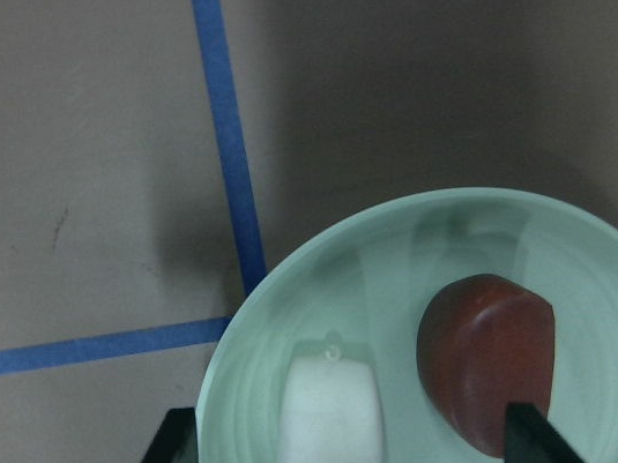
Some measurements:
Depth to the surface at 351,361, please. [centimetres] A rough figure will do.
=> 21 centimetres.
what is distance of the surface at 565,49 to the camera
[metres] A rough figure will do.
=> 0.20 metres.
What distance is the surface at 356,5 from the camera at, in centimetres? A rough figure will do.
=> 19 centimetres.
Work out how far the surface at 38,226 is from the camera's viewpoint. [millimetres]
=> 201 millimetres.
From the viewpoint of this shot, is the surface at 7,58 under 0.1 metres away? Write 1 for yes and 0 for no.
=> 0
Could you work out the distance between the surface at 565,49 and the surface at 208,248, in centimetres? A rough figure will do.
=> 16 centimetres.
